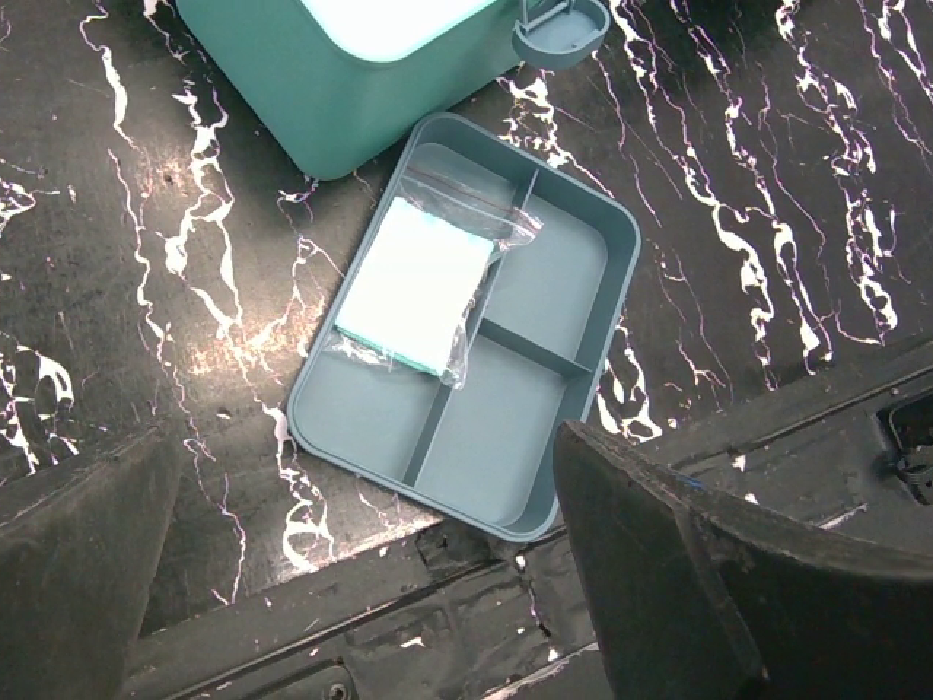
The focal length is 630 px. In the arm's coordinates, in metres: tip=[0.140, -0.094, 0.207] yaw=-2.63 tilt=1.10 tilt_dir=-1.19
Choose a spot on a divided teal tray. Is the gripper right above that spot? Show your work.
Divided teal tray: pixel (452, 445)
Spot straight below the gripper: (277, 463)
Error right in the picture ≈ 0.100 m
Error up in the picture ≈ 0.012 m
Picture right, in the arm's axes = (cos(yaw), sin(yaw)) = (cos(-2.63), sin(-2.63)) = (-0.872, -0.490)
Picture up, in the arm's axes = (-sin(yaw), cos(yaw)) = (0.490, -0.872)
Move = error right · picture right + error up · picture up = 0.100 · (-0.872, -0.490) + 0.012 · (0.490, -0.872) = (-0.081, -0.059) m
Target = tip + move = (0.140, -0.094) + (-0.081, -0.059) = (0.059, -0.153) m
Length of the move = √((-0.081)² + (-0.059)²) = 0.100 m
Lined up (within 0.02 m)? 0.100 ≥ 0.02, so no
